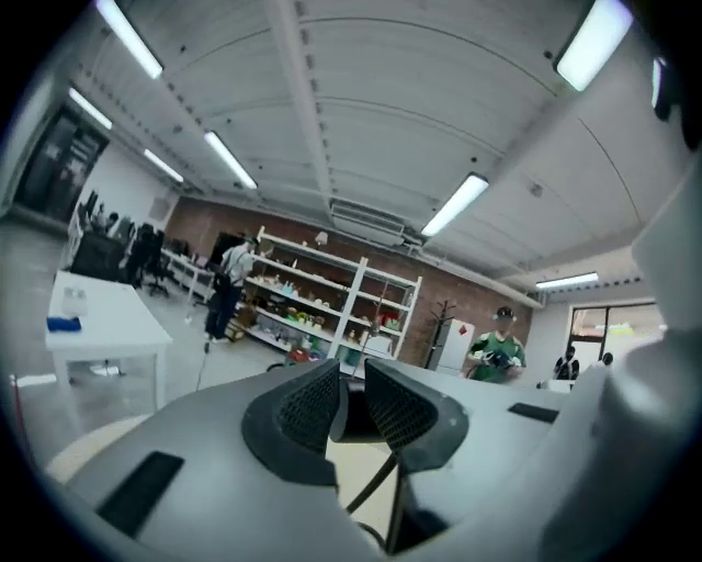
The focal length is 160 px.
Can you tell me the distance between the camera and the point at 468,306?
3.12 meters

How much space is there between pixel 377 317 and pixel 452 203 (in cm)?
166.8

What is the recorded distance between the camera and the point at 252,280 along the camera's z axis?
2628mm

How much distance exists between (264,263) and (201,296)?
198.5cm

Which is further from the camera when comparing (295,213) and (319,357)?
(295,213)

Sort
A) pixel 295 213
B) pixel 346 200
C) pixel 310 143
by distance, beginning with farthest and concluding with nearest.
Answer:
pixel 295 213 > pixel 346 200 > pixel 310 143

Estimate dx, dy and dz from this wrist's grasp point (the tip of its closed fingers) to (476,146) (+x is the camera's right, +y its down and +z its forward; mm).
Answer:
(1099, -1243, 905)

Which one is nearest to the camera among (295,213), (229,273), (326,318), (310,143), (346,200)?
(310,143)

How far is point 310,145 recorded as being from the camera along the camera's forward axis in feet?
4.87

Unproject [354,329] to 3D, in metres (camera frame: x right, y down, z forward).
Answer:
(0.038, 0.877, 2.776)

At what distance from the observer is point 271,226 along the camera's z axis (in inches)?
134.16

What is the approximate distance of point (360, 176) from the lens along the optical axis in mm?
2027

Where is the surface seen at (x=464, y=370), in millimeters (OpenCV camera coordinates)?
(2413, 1969, 2878)

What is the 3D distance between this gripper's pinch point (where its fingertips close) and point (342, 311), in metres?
2.61

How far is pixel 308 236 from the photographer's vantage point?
11.080 ft

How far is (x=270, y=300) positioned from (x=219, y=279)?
44.79 inches

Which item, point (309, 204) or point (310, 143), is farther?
point (309, 204)

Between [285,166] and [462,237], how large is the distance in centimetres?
310.2

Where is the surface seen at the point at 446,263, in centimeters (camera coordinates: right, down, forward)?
(178.6, -29.3, 285.6)

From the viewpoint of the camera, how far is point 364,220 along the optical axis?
266.8 cm

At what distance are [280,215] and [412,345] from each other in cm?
395.7

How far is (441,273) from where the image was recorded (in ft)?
10.62

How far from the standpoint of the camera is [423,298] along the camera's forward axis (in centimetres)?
315.6

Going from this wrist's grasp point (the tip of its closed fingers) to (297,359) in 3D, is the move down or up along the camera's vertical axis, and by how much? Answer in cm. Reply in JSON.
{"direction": "down", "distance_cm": 91.3}

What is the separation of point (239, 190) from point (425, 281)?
4.67 metres

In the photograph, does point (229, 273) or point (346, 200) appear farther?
point (346, 200)

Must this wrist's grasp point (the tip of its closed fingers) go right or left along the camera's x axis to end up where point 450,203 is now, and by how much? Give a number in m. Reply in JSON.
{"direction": "right", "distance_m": 0.977}
